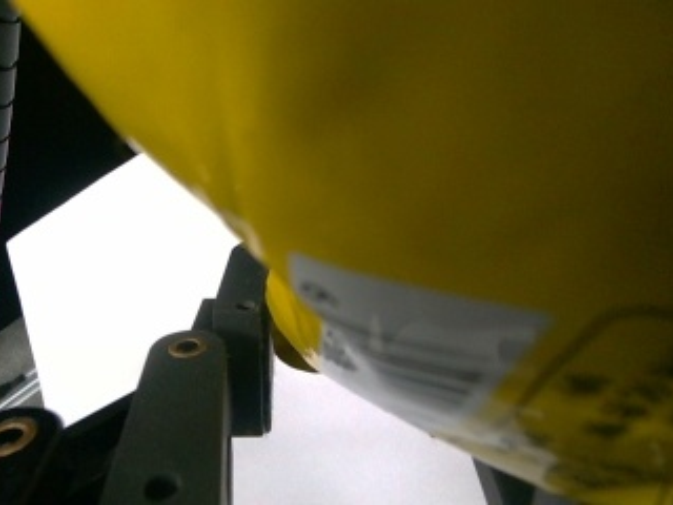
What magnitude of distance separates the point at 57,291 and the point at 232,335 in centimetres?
31.0

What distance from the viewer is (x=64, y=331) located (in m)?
0.30

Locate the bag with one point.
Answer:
(438, 158)

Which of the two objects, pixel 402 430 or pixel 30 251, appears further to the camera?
pixel 30 251

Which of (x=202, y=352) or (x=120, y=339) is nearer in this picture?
(x=202, y=352)

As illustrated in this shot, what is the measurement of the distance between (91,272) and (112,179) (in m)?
0.12

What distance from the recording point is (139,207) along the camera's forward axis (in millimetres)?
363

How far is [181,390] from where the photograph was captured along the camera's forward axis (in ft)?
0.21

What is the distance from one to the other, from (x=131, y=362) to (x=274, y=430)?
0.348ft

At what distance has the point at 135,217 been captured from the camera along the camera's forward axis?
35.6 cm

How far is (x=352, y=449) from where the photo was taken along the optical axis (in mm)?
198

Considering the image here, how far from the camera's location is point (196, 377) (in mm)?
68

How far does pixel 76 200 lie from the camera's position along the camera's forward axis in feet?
1.30

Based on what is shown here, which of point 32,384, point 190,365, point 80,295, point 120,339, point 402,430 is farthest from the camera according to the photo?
point 32,384

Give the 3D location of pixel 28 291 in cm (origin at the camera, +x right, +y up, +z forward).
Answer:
(-24.0, -3.0, 33.4)

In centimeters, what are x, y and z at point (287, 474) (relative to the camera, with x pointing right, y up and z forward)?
(-2.2, -9.7, 19.8)

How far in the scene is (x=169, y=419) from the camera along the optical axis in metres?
0.06

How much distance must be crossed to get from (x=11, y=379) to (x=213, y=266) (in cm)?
126.3
